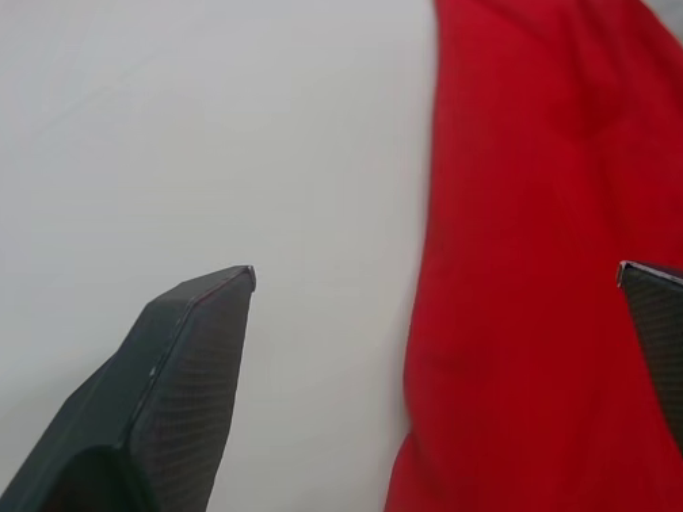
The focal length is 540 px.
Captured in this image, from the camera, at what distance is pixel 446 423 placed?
6.13 inches

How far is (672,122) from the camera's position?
0.875 feet

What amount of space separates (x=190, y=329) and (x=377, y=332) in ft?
0.36

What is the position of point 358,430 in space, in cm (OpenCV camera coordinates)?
(0.5, 4.9, 15.2)

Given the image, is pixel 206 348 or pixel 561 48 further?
pixel 561 48

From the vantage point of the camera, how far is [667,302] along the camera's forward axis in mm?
81

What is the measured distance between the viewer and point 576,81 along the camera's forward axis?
294 mm

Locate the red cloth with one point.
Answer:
(583, 252)

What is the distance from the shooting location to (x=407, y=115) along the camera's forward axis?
0.27 meters

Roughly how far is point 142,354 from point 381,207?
0.540 ft

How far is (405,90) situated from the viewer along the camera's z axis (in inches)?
11.41

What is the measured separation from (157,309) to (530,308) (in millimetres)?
146

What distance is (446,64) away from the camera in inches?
12.15

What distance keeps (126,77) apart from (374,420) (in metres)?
0.25

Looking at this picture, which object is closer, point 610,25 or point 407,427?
point 407,427

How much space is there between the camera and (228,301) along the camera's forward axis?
0.09 m

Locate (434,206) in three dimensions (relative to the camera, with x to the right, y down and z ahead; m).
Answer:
(0.039, -0.021, 0.223)

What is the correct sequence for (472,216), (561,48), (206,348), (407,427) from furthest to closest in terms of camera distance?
(561,48) → (472,216) → (407,427) → (206,348)
